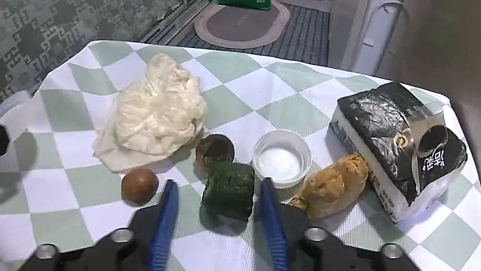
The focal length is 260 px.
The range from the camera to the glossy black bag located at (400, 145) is 10.2 cm.
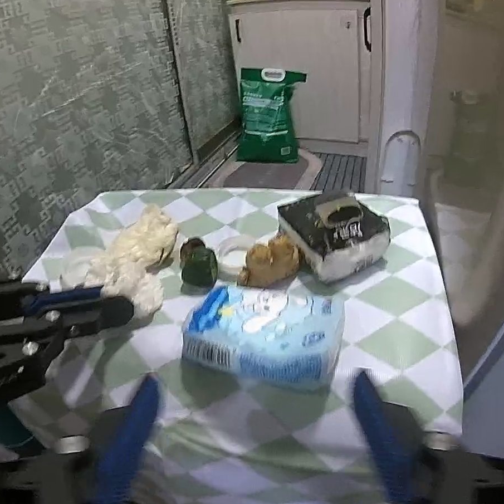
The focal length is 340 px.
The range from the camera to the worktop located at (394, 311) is 18.2 cm.
